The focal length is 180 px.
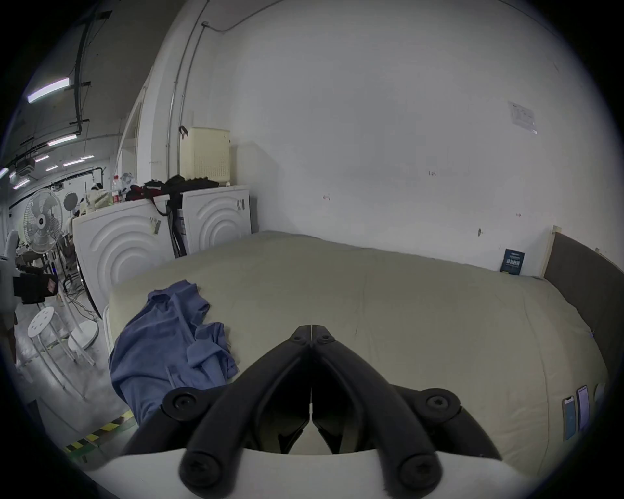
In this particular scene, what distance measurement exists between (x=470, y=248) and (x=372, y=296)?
802 mm

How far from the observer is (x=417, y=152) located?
836 mm

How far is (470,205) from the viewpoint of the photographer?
0.77 meters

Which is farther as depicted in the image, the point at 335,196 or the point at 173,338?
the point at 335,196

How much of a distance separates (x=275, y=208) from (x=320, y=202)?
0.40 m

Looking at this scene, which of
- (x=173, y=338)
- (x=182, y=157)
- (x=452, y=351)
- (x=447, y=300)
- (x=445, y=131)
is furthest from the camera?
(x=182, y=157)

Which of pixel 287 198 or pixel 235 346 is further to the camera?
pixel 287 198

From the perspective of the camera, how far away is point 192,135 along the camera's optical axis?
0.99m

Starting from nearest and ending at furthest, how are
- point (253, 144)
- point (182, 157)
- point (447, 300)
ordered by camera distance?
point (447, 300) < point (182, 157) < point (253, 144)

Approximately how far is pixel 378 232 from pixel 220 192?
41.49 inches

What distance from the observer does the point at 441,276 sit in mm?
669

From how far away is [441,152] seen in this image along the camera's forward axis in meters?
0.77

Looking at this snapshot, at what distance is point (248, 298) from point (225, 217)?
0.84 m

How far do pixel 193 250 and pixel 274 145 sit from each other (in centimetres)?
96.0

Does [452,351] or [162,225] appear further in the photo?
[162,225]

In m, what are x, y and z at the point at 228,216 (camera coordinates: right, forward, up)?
(-0.588, 1.196, 0.235)

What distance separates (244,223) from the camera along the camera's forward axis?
135.1cm

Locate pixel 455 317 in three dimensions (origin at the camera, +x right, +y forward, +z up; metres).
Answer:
(0.429, 0.419, -0.203)

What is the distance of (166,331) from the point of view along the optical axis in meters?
0.36

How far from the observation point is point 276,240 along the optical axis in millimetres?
1104

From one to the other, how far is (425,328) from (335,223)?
2.984ft

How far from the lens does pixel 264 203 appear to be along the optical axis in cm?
146.6

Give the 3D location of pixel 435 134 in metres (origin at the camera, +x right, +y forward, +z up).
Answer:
(0.691, 0.752, 0.644)
